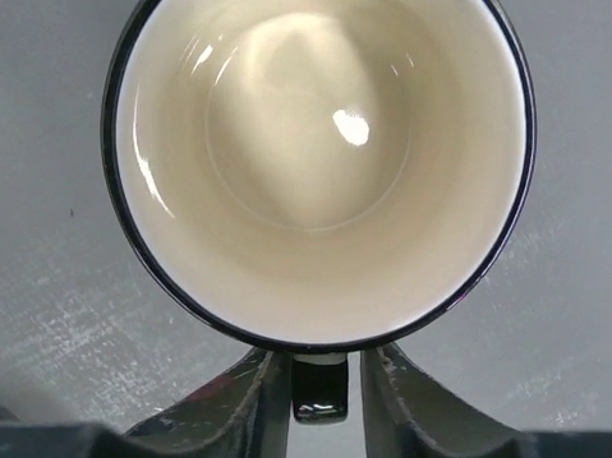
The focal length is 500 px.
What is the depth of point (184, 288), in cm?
11.0
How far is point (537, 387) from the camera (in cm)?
23.0
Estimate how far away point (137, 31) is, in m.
0.099
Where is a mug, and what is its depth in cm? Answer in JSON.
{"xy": [318, 118], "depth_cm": 16.4}
